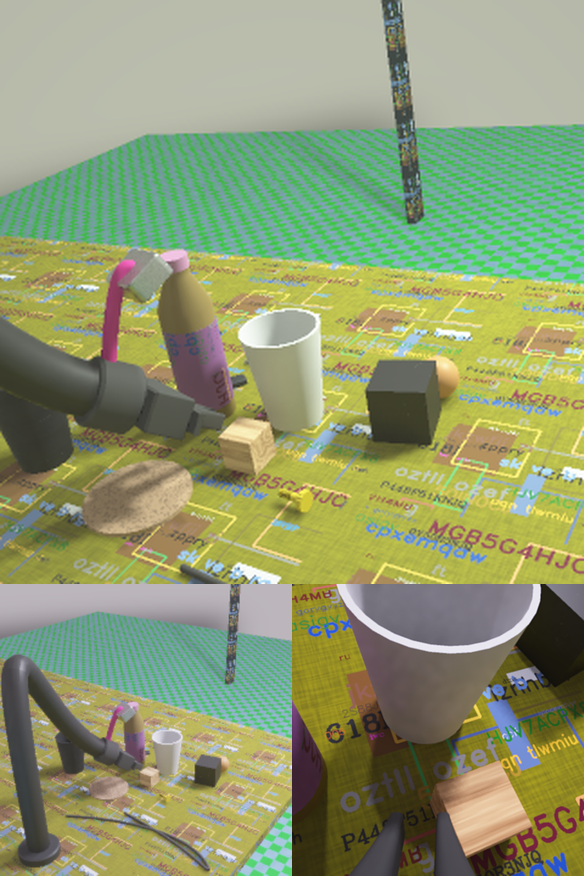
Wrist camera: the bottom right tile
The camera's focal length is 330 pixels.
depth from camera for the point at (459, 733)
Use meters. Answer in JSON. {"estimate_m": 0.218}
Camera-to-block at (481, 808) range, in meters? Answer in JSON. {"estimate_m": 0.160}
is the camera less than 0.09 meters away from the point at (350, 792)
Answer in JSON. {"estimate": false}
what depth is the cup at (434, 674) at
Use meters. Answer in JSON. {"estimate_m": 0.128}
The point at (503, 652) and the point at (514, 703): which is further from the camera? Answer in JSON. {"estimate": "point at (514, 703)"}
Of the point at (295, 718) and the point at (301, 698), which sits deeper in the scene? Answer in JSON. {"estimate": "point at (301, 698)"}
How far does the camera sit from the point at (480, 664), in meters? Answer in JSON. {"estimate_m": 0.126}
